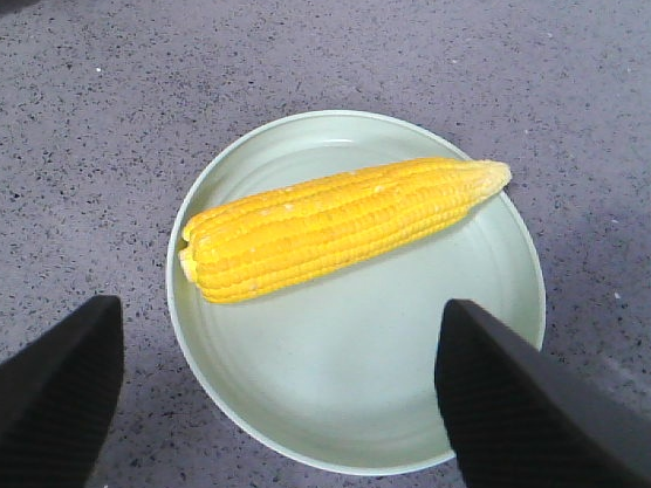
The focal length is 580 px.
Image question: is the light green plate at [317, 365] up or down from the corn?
down
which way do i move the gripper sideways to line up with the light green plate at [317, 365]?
right
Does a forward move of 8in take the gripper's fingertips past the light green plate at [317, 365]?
Yes.
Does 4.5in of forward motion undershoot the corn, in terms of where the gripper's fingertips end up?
Yes.
